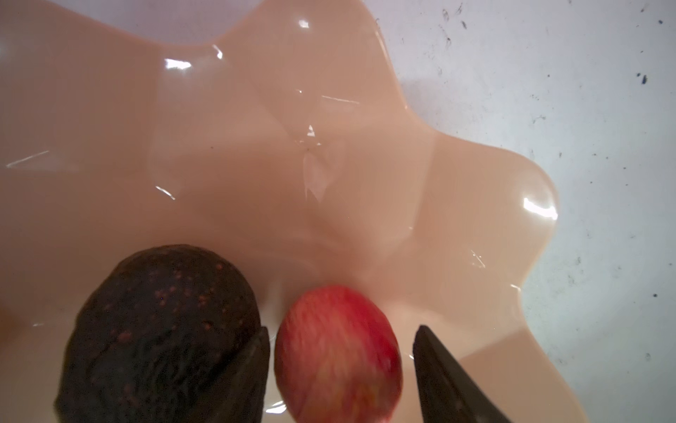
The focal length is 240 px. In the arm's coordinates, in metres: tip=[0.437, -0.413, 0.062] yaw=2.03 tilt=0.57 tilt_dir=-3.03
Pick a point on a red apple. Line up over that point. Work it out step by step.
Red apple: pixel (336, 347)
Going straight down, the gripper lands at: (337, 344)
Error right in the image ≈ -0.001 m
Error up in the image ≈ 0.002 m
Image right, in the arm's axes = (cos(yaw), sin(yaw)) = (cos(2.03), sin(2.03)) = (-0.443, 0.896)
Image up, in the arm's axes = (-sin(yaw), cos(yaw)) = (-0.896, -0.443)
Move = error right × image right + error up × image up = -0.001 × (-0.443, 0.896) + 0.002 × (-0.896, -0.443) = (-0.001, -0.002) m
Target = tip + move = (0.437, -0.413) + (-0.001, -0.002) = (0.436, -0.415) m
Distance to move = √((-0.001)² + (-0.002)²) = 0.002 m
Lined up before moving (within 0.02 m)? 0.002 < 0.02, so yes
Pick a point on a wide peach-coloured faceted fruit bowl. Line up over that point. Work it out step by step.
Wide peach-coloured faceted fruit bowl: pixel (442, 216)
Going straight down, the gripper lands at: (337, 344)
Error right in the image ≈ 0.050 m
Error up in the image ≈ 0.047 m
Image right, in the arm's axes = (cos(yaw), sin(yaw)) = (cos(2.03), sin(2.03)) = (-0.443, 0.896)
Image up, in the arm's axes = (-sin(yaw), cos(yaw)) = (-0.896, -0.443)
Move = error right × image right + error up × image up = 0.050 × (-0.443, 0.896) + 0.047 × (-0.896, -0.443) = (-0.064, 0.024) m
Target = tip + move = (0.437, -0.413) + (-0.064, 0.024) = (0.373, -0.389) m
Distance to move = √((-0.064)² + 0.024²) = 0.068 m
Lined up before moving (within 0.02 m)? 0.068 ≥ 0.02, so no
